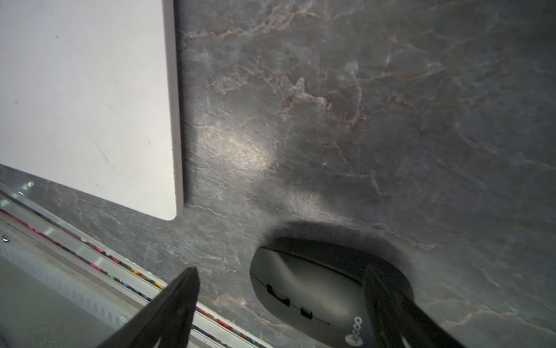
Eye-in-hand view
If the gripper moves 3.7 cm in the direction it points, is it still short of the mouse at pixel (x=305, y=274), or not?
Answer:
Nope
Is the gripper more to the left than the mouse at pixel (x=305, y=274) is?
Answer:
Yep
